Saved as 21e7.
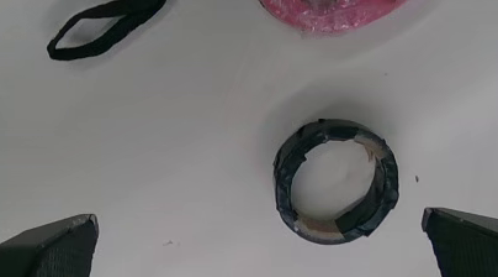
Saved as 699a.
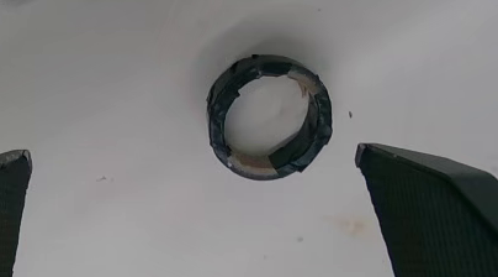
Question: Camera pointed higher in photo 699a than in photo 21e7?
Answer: no

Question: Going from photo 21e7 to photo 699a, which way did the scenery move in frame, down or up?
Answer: up

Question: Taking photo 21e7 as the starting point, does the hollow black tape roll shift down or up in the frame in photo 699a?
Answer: up

